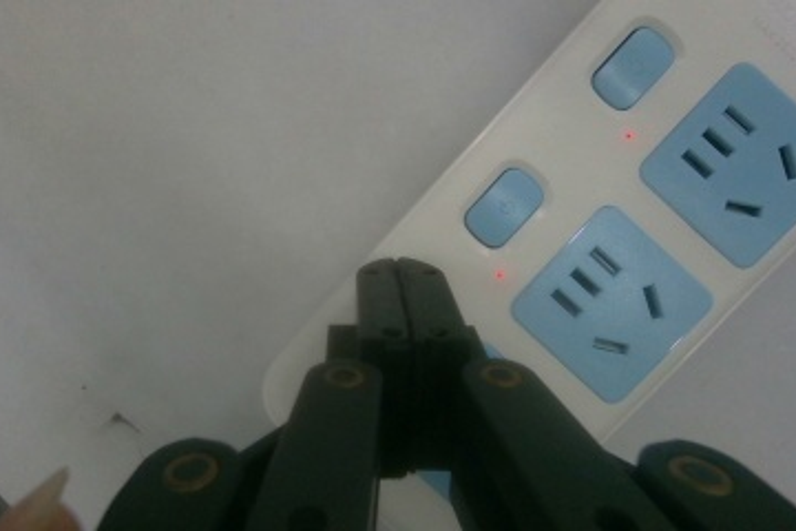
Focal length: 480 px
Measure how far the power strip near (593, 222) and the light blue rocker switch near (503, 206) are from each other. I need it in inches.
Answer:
roughly 0.8 in
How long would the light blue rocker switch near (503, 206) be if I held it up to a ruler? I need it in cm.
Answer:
roughly 1.8 cm
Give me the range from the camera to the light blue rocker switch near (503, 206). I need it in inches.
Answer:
roughly 4.3 in
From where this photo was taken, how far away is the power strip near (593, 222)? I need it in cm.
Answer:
roughly 10.8 cm
